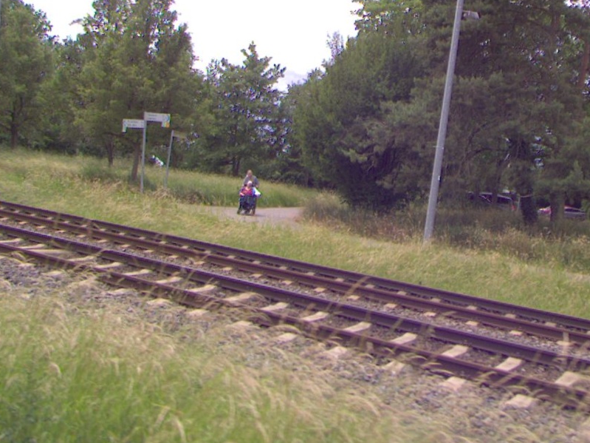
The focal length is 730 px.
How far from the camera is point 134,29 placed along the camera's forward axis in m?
31.5

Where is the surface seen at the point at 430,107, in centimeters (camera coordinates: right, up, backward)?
(442, 356, -2331)

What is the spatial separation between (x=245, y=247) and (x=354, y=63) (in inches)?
384

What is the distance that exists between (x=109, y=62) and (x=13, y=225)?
17.6 meters

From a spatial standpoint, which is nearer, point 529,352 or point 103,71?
point 529,352

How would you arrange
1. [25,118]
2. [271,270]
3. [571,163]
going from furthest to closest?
[25,118] → [571,163] → [271,270]

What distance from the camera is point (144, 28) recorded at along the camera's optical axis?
3194cm

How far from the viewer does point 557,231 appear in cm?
2278

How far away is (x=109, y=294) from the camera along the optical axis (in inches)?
362

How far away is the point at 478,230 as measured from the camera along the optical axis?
21.6 meters

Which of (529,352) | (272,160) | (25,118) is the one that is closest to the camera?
(529,352)

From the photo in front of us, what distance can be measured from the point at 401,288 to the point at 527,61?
43.2ft

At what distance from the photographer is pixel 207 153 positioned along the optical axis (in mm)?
66891

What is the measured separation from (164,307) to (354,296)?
144 inches

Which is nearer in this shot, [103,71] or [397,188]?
[397,188]

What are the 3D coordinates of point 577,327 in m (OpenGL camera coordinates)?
(4.30, -1.55, -10.70)

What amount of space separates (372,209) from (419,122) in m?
5.31

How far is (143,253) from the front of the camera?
1383 centimetres

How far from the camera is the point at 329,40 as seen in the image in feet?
84.6

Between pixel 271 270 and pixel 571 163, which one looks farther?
pixel 571 163

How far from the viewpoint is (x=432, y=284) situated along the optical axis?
1514 cm

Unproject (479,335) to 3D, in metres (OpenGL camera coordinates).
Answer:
(2.19, -1.30, -8.48)

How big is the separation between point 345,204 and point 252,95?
41734mm
